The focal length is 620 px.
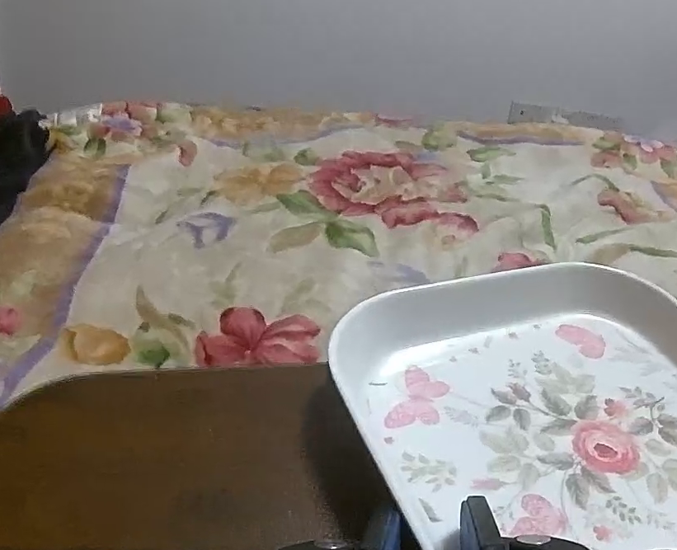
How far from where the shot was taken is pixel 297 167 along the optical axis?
1021 millimetres

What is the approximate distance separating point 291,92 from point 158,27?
0.474 metres

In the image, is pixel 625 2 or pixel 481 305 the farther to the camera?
pixel 625 2

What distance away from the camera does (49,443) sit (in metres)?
0.192

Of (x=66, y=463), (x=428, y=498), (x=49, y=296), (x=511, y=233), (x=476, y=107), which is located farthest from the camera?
(x=476, y=107)

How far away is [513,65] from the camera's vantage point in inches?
73.50

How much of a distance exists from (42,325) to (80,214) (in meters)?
0.250

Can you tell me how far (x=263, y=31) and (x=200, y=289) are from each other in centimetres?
129.7

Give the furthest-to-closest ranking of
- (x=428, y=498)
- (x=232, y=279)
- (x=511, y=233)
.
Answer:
(x=511, y=233), (x=232, y=279), (x=428, y=498)

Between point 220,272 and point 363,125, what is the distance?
560mm

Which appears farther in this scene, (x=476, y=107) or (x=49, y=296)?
(x=476, y=107)

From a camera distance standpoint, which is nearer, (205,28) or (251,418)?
(251,418)

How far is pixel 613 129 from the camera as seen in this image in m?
1.995

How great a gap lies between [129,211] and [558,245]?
627 mm

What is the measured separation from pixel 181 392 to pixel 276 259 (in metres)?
0.566

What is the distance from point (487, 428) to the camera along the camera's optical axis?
187 mm

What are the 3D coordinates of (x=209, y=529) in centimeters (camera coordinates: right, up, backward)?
(-4.0, -7.2, -16.7)

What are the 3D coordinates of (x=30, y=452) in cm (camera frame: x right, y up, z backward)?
(-10.9, -5.6, -18.9)

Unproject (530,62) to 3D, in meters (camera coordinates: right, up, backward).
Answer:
(0.594, 0.712, -1.863)

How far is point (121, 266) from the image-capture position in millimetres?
738

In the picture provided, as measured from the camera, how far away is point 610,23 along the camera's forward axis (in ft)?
5.855

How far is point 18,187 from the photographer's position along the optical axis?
83.6 cm

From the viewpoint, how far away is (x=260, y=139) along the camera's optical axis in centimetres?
111.0
